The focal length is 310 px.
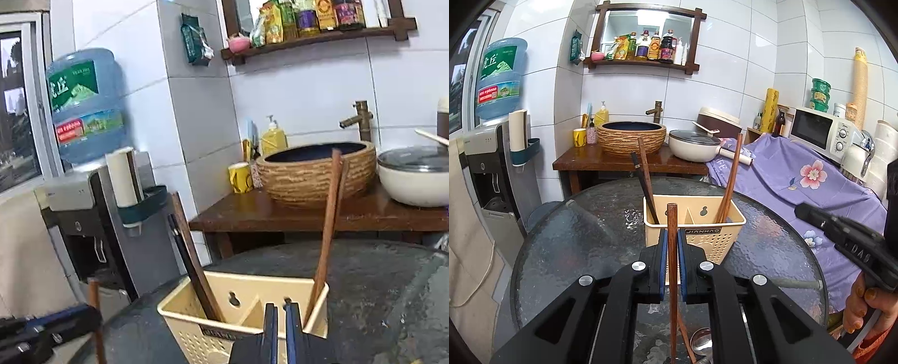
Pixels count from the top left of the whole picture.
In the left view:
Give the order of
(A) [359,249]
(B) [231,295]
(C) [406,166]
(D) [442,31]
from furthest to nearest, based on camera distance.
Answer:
(D) [442,31]
(C) [406,166]
(A) [359,249]
(B) [231,295]

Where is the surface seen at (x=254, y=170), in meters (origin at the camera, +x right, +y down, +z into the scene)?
(0.118, -0.044, 1.226)

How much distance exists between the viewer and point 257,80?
126.3cm

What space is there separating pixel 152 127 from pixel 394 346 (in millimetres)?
989

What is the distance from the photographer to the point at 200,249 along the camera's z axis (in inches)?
44.44

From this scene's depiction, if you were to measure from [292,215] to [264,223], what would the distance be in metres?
0.084

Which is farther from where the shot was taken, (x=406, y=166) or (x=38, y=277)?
(x=38, y=277)

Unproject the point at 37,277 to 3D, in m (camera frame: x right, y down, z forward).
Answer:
(-0.729, 0.322, 0.982)

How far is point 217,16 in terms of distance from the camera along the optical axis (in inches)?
49.40

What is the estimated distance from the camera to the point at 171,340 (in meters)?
0.440

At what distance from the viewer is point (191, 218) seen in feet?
3.611

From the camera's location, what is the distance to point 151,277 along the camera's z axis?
1.084 metres

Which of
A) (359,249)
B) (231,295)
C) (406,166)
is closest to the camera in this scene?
(231,295)

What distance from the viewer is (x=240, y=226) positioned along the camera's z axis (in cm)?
92.6

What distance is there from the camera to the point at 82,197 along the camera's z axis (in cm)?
91.1

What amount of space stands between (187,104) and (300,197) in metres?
0.522

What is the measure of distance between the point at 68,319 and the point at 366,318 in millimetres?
390

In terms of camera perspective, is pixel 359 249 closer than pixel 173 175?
Yes

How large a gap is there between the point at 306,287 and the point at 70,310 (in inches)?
7.61

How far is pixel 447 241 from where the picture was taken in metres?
0.613

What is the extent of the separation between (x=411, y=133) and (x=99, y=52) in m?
1.159

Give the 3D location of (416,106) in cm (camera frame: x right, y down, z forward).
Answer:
(69.4, -31.3, 97.1)
